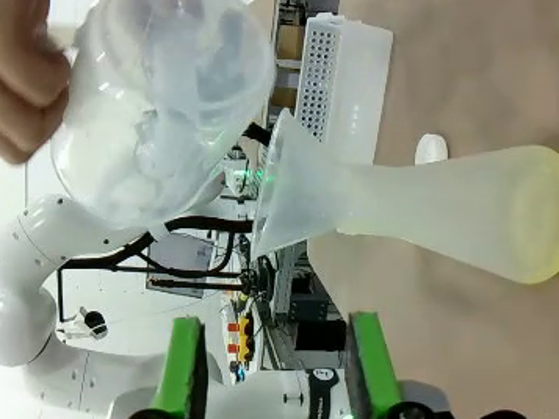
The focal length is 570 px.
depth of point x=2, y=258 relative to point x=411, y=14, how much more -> 0.114 m
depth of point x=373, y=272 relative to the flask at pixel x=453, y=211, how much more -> 0.388 m
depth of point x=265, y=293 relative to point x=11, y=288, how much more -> 1.371 m
